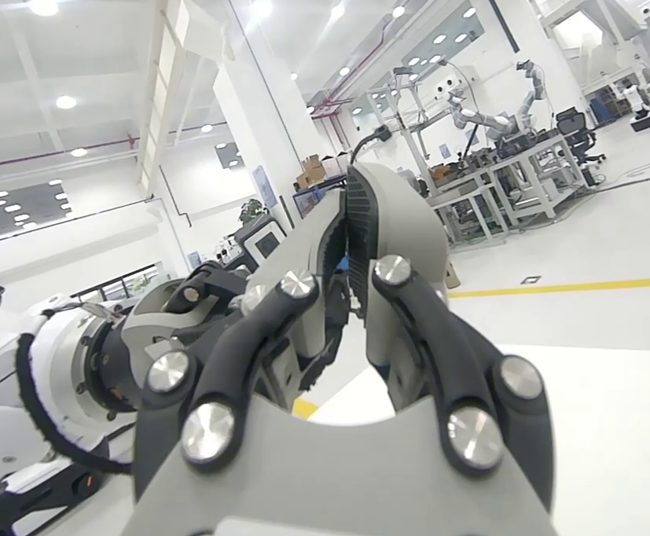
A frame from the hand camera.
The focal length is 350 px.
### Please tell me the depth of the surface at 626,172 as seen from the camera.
3.708 m.

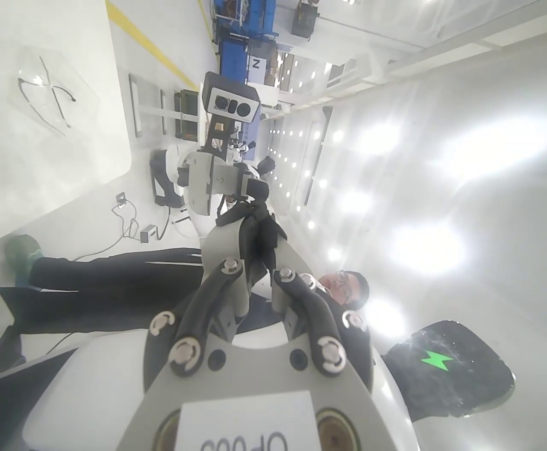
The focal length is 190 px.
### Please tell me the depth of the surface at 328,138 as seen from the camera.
5.864 m.

